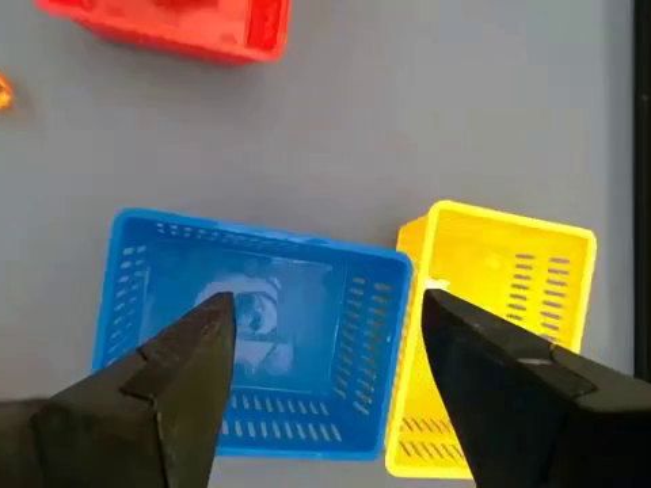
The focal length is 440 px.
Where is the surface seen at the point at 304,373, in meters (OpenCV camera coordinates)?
(-0.014, 0.082, 0.280)

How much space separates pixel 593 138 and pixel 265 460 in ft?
1.08

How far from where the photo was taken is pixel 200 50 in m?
0.22

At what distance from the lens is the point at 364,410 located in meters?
0.25

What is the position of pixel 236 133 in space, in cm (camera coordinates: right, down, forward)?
(-5.4, -6.7, 26.2)

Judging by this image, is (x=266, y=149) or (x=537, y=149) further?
(x=537, y=149)

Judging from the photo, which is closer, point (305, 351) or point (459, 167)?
point (305, 351)

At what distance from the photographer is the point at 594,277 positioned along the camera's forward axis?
35.3 cm

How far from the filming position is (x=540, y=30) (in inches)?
12.90

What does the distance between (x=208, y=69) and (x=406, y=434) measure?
0.835 ft

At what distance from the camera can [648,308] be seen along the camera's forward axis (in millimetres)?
359

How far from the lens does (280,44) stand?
0.689 feet

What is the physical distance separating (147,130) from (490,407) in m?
0.23

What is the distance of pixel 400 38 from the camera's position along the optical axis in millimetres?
294

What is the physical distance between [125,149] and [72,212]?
0.151 feet

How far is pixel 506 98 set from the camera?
0.32 m

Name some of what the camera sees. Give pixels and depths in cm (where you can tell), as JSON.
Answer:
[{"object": "eye-like marking", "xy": [251, 315], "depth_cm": 26.8}, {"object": "yellow basket", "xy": [505, 312]}]

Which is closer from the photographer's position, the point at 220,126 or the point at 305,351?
the point at 220,126
